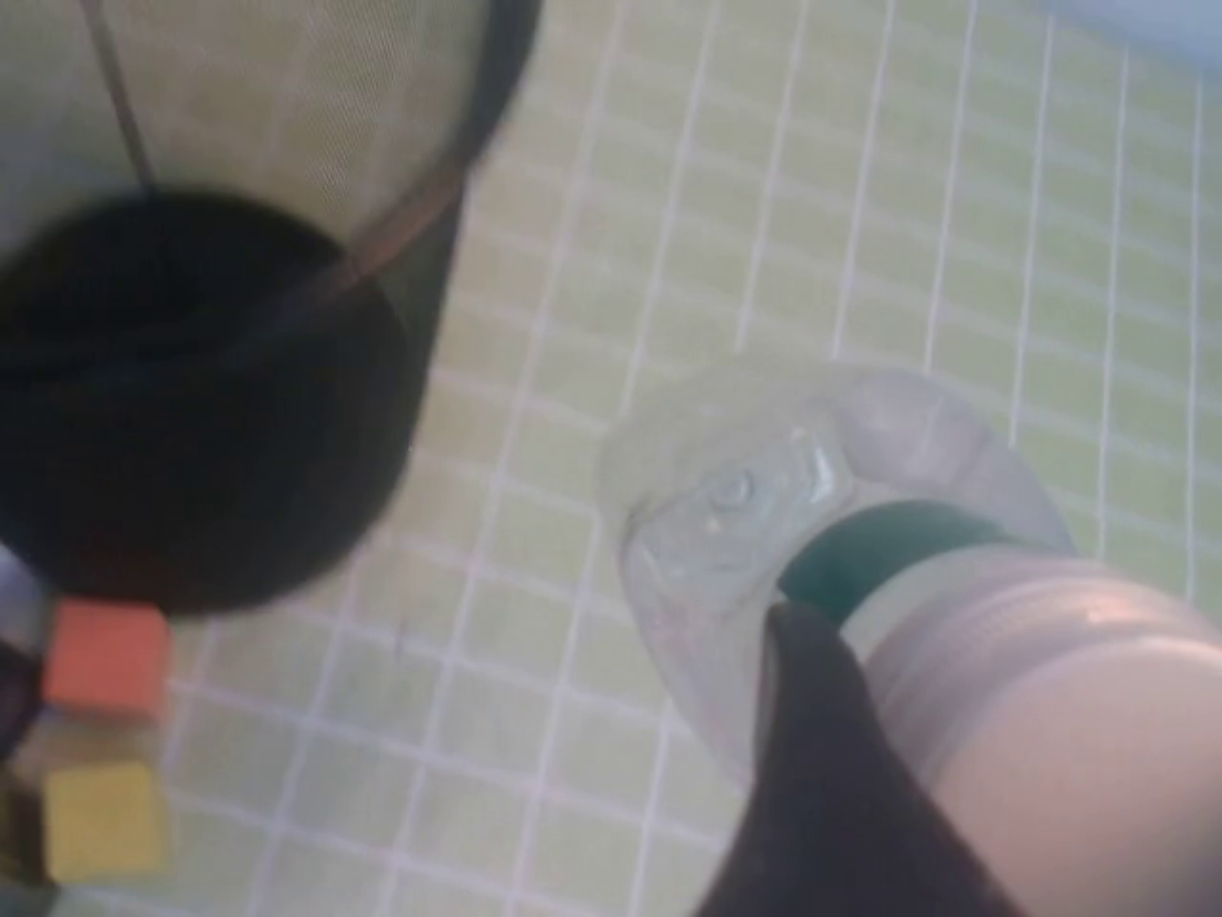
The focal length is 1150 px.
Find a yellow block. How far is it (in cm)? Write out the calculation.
Location: (107, 822)
Edges: (104, 765), (108, 878)
Apparent size = √((108 - 104)² + (878 - 765)²) = 113 px
Actual size ≈ 4.0 cm
Depth = focal length · actual size / apparent size = 1150 · 4.0 / 113 = 40.7 cm
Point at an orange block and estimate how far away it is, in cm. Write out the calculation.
Location: (107, 658)
Edges: (101, 715), (113, 605)
Apparent size = √((113 - 101)² + (715 - 605)²) = 111 px
Actual size ≈ 4.2 cm
Depth = focal length · actual size / apparent size = 1150 · 4.2 / 111 = 43.5 cm
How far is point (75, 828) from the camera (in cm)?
42.5
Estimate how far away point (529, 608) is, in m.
0.525
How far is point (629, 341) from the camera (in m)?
0.586
